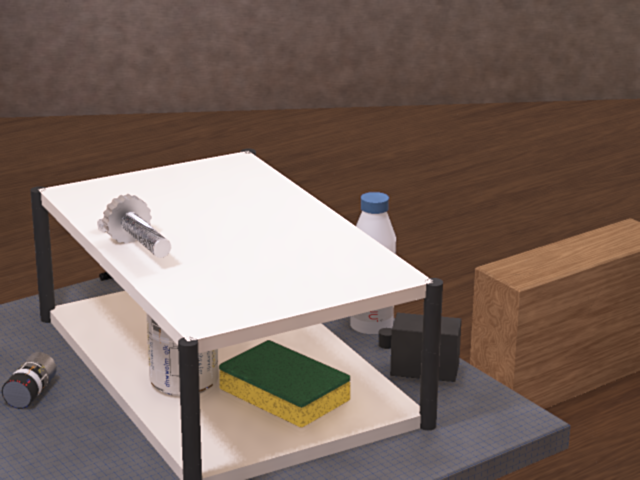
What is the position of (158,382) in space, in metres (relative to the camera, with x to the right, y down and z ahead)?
(-0.161, 0.142, 1.452)

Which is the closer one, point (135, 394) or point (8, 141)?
point (135, 394)

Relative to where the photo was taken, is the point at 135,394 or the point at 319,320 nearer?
the point at 319,320

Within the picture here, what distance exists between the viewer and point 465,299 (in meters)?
3.50

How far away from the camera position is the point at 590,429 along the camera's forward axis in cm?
296.4

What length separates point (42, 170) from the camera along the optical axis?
425.7 centimetres

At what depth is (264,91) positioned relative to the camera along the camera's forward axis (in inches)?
186.75

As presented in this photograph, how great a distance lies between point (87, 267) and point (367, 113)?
140.4 cm

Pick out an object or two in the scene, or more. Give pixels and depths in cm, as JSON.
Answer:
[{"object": "box", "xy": [411, 347], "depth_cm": 150.7}, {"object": "battery", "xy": [29, 380], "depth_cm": 145.3}]

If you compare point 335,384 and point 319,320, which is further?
point 335,384

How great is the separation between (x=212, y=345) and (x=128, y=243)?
0.22 metres

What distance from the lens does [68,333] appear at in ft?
5.18

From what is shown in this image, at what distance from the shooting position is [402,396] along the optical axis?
1.46 m

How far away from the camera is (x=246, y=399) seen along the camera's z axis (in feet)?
4.73

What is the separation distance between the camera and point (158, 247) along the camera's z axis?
1.37 m

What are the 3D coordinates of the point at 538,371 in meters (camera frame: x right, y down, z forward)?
(0.447, 0.269, 2.975)

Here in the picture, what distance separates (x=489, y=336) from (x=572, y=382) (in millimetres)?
227

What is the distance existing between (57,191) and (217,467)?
0.40m
